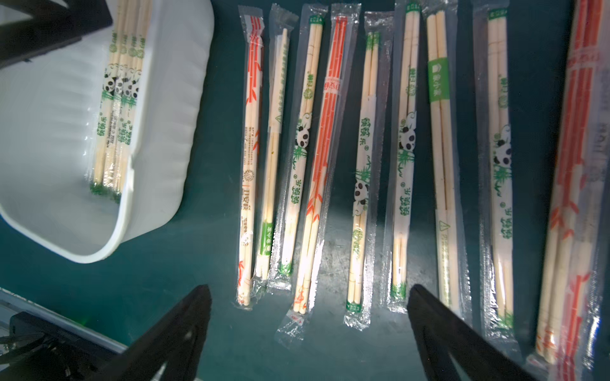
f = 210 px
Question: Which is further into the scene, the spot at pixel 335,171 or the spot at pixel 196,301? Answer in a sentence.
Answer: Looking at the spot at pixel 335,171 and the spot at pixel 196,301, the one further back is the spot at pixel 335,171.

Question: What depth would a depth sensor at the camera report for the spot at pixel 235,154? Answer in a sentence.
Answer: The picture puts the spot at pixel 235,154 at a depth of 199 millimeters.

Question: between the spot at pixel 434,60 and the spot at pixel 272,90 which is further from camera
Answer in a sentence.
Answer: Of the spot at pixel 434,60 and the spot at pixel 272,90, the camera is farther from the spot at pixel 272,90.

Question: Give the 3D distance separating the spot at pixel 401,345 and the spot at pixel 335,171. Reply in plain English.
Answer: Straight-line distance, the spot at pixel 401,345 to the spot at pixel 335,171: 138 millimeters.

